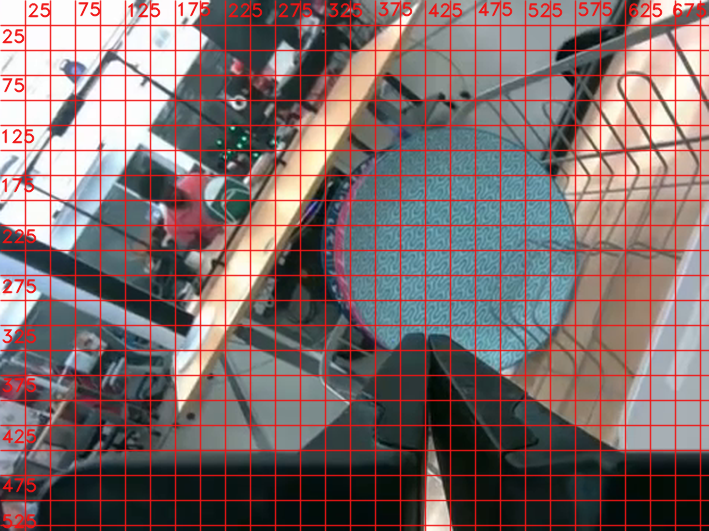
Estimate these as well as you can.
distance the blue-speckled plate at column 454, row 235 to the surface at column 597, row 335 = 14.3 cm
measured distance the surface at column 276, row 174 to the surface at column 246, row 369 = 179.6 cm
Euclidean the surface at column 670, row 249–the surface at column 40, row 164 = 311.7 cm
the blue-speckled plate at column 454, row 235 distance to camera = 41.1 cm
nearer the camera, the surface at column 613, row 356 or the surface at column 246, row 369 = the surface at column 613, row 356
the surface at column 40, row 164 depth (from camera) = 271.7 cm
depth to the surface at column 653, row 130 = 43.5 cm
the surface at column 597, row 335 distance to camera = 37.6 cm
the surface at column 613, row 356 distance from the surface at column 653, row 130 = 23.1 cm
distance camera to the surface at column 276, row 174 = 241.1 cm
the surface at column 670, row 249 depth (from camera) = 35.2 cm
